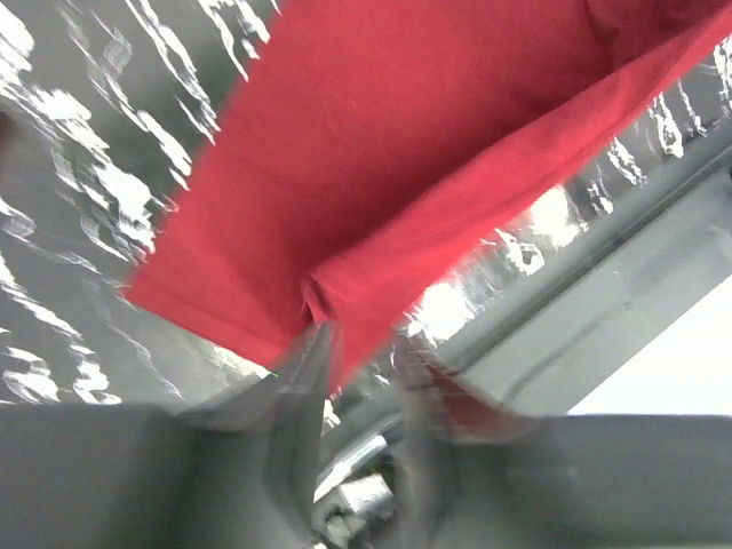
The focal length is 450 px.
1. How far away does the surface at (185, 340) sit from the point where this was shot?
Around 0.411 m.
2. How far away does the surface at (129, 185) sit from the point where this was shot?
Around 0.391 m.
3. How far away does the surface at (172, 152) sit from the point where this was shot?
Around 0.394 m.
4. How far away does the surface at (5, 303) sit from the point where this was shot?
Around 0.381 m.
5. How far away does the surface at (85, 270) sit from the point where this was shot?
Around 0.390 m.
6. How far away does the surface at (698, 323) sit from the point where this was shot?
Around 0.508 m.
